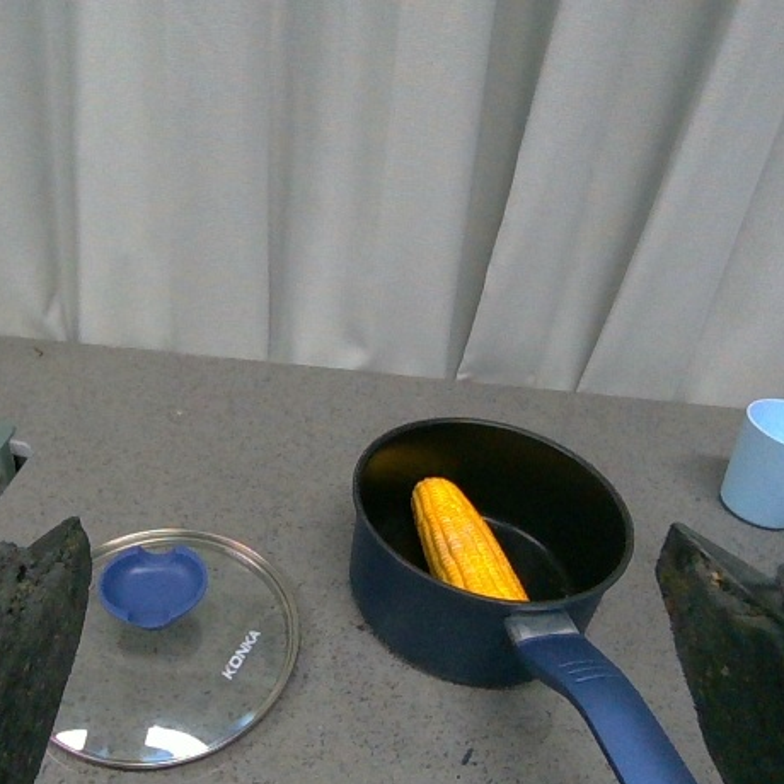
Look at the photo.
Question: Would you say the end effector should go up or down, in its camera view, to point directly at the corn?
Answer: down

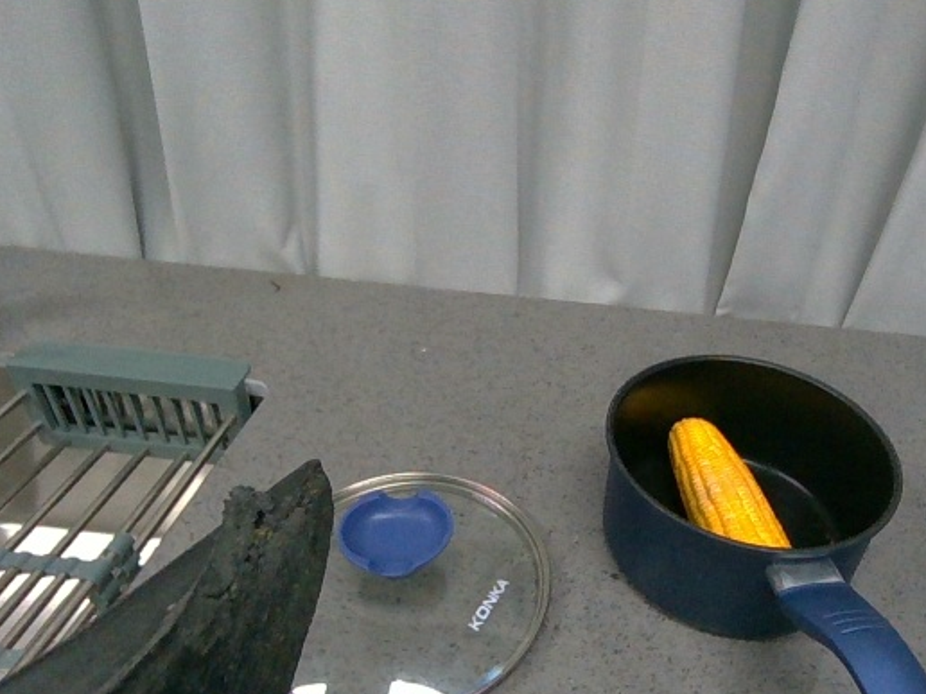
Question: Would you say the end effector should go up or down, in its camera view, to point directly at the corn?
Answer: down

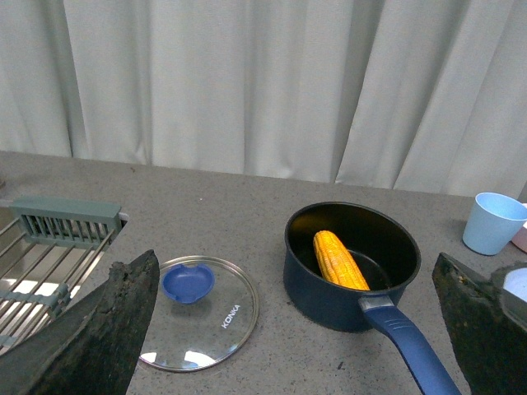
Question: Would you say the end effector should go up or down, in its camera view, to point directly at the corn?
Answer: down

